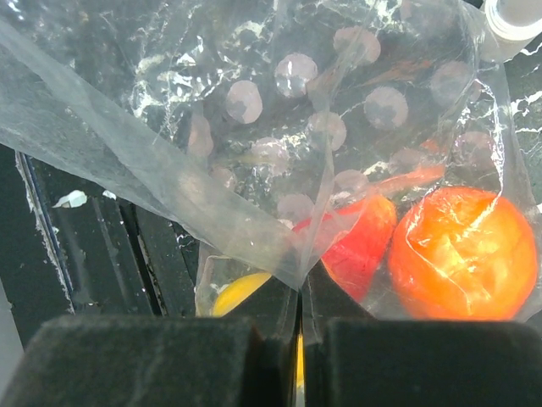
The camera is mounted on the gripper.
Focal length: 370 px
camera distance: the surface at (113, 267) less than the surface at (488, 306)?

No

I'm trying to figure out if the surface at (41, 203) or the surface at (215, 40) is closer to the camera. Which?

The surface at (215, 40)

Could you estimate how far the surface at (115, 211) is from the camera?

29 cm

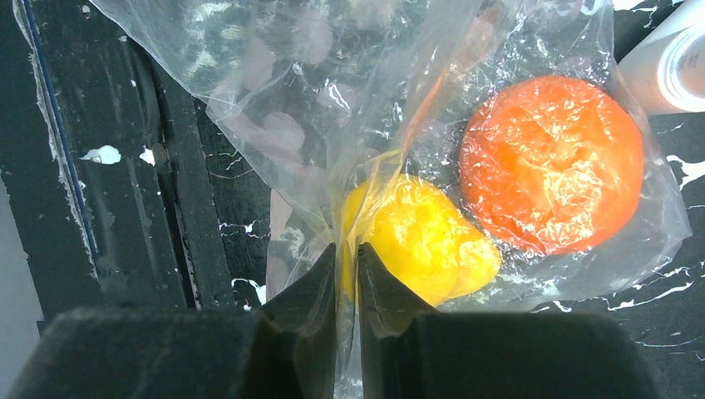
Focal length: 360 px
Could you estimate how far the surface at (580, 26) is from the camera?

18 cm

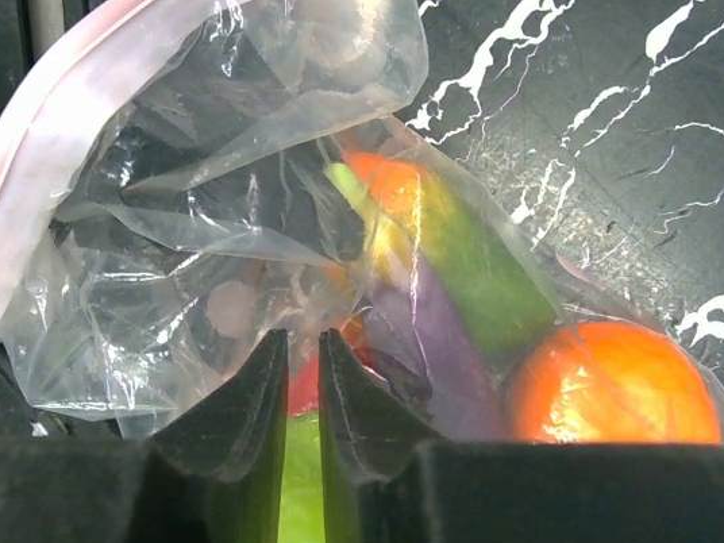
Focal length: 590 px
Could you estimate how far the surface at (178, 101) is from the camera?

15 cm

